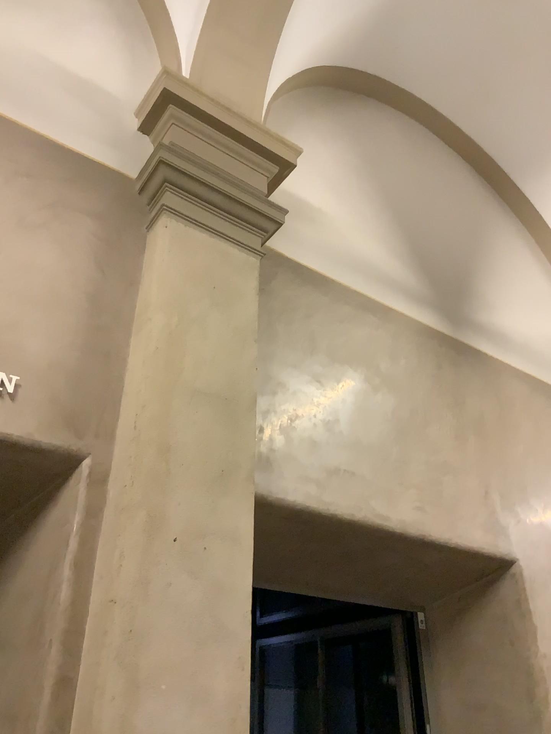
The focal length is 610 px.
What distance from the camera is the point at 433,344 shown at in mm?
4027

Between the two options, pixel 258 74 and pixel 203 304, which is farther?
pixel 258 74

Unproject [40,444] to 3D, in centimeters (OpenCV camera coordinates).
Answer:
(-84, 30, 219)

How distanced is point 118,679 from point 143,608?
0.21 m

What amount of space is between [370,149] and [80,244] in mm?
2847

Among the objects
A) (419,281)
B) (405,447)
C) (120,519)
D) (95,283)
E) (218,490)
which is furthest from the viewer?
(419,281)

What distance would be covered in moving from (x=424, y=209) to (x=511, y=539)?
255cm

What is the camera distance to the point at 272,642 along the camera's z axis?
4445 millimetres

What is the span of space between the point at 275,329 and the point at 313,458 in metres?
0.71

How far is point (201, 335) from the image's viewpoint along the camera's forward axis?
263cm

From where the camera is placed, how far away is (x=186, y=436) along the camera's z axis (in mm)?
2350

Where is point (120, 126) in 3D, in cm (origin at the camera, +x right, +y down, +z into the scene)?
(-80, -121, 318)

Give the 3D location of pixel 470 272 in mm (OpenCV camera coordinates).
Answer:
(1551, -689, 4836)

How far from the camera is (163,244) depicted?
2.76m

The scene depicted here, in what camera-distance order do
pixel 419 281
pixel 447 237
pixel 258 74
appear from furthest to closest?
pixel 447 237
pixel 419 281
pixel 258 74

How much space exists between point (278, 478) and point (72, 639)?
3.63ft

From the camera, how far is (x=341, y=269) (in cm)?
379

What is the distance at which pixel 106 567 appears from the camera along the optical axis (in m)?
2.06

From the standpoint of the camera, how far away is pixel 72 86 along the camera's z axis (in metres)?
3.10

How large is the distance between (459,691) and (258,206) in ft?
9.43

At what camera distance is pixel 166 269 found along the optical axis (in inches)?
105

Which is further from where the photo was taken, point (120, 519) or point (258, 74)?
point (258, 74)
